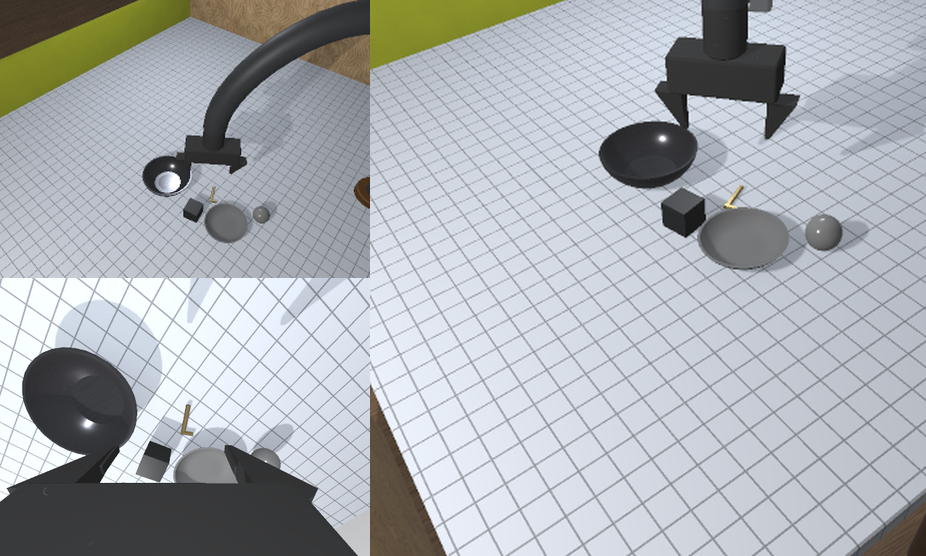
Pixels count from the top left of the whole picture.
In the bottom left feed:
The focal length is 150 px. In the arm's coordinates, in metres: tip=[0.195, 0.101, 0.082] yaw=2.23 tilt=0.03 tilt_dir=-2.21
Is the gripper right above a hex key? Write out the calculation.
Hex key: at (186, 421)
Where the gripper would land: (177, 414)
Offset right in the image ≈ 0.013 m
Offset up in the image ≈ -0.009 m
Image right, in the arm's axes = (cos(yaw), sin(yaw)) = (cos(2.23), sin(2.23)) = (-0.612, 0.790)
Image up, in the arm's axes = (-sin(yaw), cos(yaw)) = (-0.790, -0.612)
Move = offset right × image right + offset up × image up = 0.013 × (-0.612, 0.790) + (-0.009) × (-0.790, -0.612) = (-0.001, 0.016) m
Target = tip + move = (0.195, 0.101) + (-0.001, 0.016) = (0.194, 0.117) m
Length of the move = √((-0.001)² + 0.016²) = 0.016 m
Lined up (within 0.02 m)? 0.016 < 0.02, so yes
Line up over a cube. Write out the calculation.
Cube: at (154, 462)
Where the gripper would land: (177, 414)
Offset right in the image ≈ -0.029 m
Offset up in the image ≈ -0.056 m
Image right, in the arm's axes = (cos(yaw), sin(yaw)) = (cos(2.23), sin(2.23)) = (-0.612, 0.790)
Image up, in the arm's axes = (-sin(yaw), cos(yaw)) = (-0.790, -0.612)
Move = offset right × image right + offset up × image up = -0.029 × (-0.612, 0.790) + (-0.056) × (-0.790, -0.612) = (0.062, 0.011) m
Target = tip + move = (0.195, 0.101) + (0.062, 0.011) = (0.257, 0.112) m
Length of the move = √(0.062² + 0.011²) = 0.063 m
Lined up to begin with (within 0.02 m)? 0.063 ≥ 0.02, so no
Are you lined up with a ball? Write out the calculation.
Ball: at (267, 457)
Where the gripper would land: (177, 414)
Offset right in the image ≈ 0.122 m
Offset up in the image ≈ -0.049 m
Image right, in the arm's axes = (cos(yaw), sin(yaw)) = (cos(2.23), sin(2.23)) = (-0.612, 0.790)
Image up, in the arm's axes = (-sin(yaw), cos(yaw)) = (-0.790, -0.612)
Move = offset right × image right + offset up × image up = 0.122 × (-0.612, 0.790) + (-0.049) × (-0.790, -0.612) = (-0.036, 0.126) m
Target = tip + move = (0.195, 0.101) + (-0.036, 0.126) = (0.159, 0.227) m
Length of the move = √((-0.036)² + 0.126²) = 0.131 m
Lined up (within 0.02 m)? 0.131 ≥ 0.02, so no
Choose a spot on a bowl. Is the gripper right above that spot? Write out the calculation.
Bowl: at (204, 467)
Where the gripper would land: (177, 414)
Offset right in the image ≈ 0.043 m
Offset up in the image ≈ -0.089 m
Image right, in the arm's axes = (cos(yaw), sin(yaw)) = (cos(2.23), sin(2.23)) = (-0.612, 0.790)
Image up, in the arm's axes = (-sin(yaw), cos(yaw)) = (-0.790, -0.612)
Move = offset right × image right + offset up × image up = 0.043 × (-0.612, 0.790) + (-0.089) × (-0.790, -0.612) = (0.044, 0.088) m
Target = tip + move = (0.195, 0.101) + (0.044, 0.088) = (0.239, 0.189) m
Length of the move = √(0.044² + 0.088²) = 0.098 m
Lined up (within 0.02 m)? 0.098 ≥ 0.02, so no
